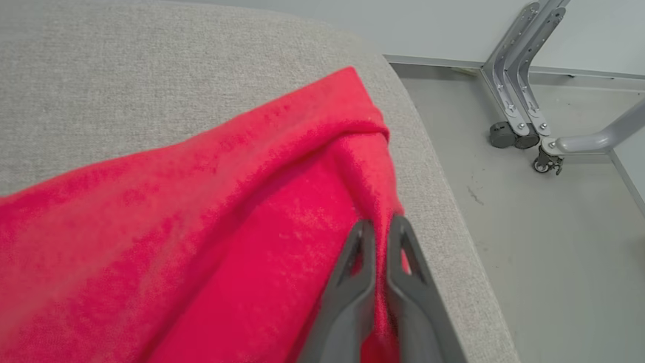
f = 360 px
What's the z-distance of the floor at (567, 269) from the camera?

59cm

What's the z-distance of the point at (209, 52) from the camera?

26cm

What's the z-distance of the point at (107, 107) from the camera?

22cm

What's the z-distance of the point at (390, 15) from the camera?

63cm

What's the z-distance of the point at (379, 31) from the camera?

66cm

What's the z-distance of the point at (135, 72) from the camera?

23cm

